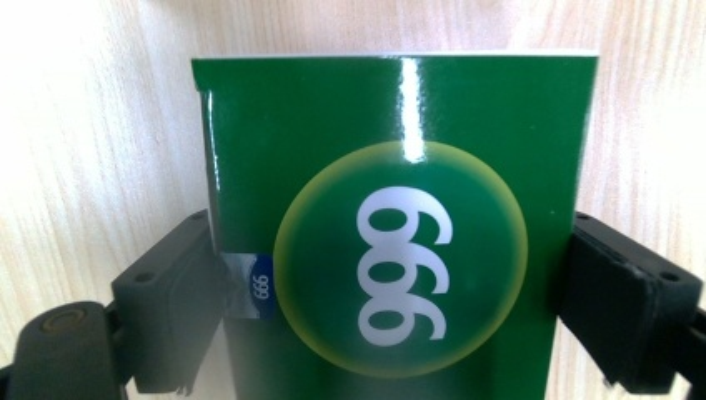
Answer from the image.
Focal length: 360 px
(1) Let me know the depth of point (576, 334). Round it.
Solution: 3 in
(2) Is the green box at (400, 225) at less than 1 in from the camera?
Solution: nope
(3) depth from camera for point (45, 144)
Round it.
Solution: 5 in
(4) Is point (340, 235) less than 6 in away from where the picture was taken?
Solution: yep
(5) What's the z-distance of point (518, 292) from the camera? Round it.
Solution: 3 in
